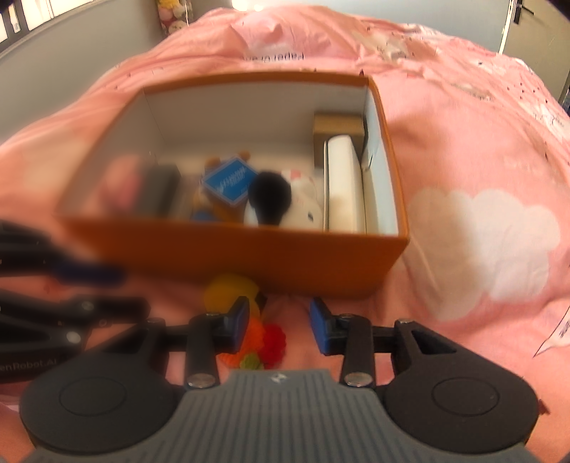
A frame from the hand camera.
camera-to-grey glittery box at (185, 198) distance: 24.4 centimeters.
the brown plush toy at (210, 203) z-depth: 21.1 centimeters.
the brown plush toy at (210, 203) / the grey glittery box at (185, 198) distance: 4.9 centimeters.
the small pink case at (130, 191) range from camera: 23.1 centimeters.
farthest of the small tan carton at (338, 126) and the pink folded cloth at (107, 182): The small tan carton.
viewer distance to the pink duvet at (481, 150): 19.4 centimeters.
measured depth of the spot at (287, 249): 16.6 centimeters.
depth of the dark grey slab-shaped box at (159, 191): 23.0 centimeters.
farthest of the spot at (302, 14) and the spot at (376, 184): The spot at (302, 14).
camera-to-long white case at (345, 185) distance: 24.1 centimeters.
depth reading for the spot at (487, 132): 20.3 centimeters.
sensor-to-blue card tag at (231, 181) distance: 22.9 centimeters.
